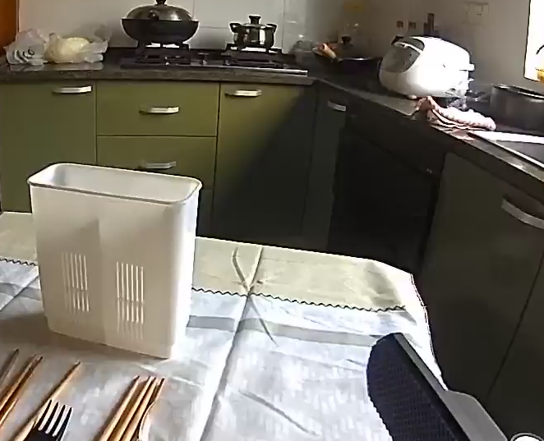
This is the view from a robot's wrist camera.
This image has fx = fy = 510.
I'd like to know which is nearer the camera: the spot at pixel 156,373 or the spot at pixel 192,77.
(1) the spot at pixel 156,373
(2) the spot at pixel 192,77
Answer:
(1) the spot at pixel 156,373
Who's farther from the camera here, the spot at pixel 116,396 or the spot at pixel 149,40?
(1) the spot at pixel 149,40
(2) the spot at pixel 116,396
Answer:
(1) the spot at pixel 149,40
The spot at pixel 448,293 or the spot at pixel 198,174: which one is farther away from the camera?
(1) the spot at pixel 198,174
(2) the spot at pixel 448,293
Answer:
(1) the spot at pixel 198,174
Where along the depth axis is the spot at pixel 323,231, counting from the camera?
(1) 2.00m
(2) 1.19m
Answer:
(1) 2.00m
